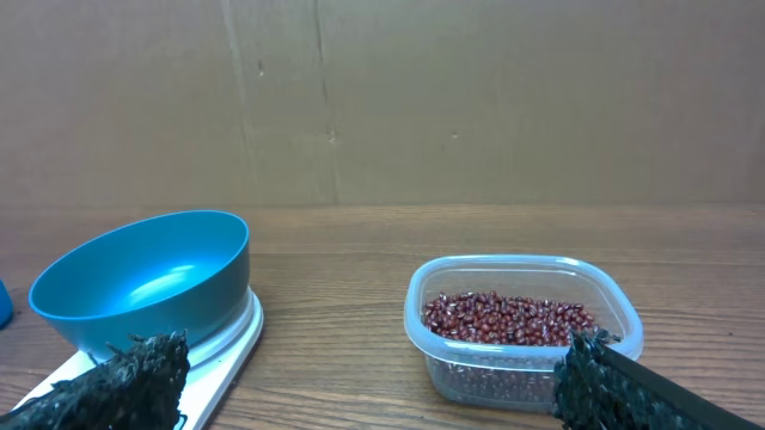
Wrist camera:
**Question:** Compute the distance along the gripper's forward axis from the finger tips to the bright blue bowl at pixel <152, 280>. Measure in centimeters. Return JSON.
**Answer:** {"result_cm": 25.8}

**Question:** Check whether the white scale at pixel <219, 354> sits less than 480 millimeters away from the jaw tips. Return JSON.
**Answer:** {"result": true}

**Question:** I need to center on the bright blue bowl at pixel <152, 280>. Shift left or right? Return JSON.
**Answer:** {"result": "left"}

